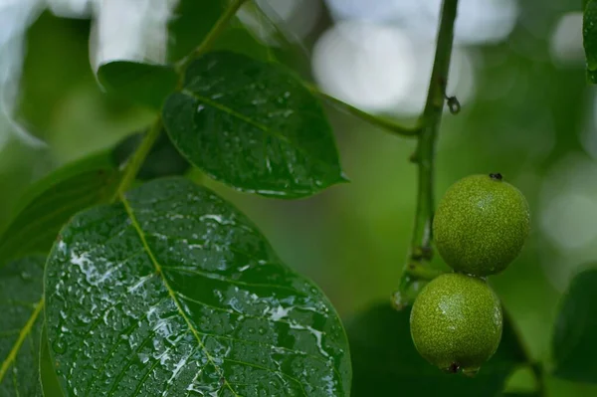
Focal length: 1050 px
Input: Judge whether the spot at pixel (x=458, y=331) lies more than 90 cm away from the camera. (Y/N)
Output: N
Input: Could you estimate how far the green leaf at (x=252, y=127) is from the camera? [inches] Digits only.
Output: 17.9
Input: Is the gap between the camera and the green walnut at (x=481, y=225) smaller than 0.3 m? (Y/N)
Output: N
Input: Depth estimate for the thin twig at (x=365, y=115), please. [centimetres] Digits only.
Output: 48.0
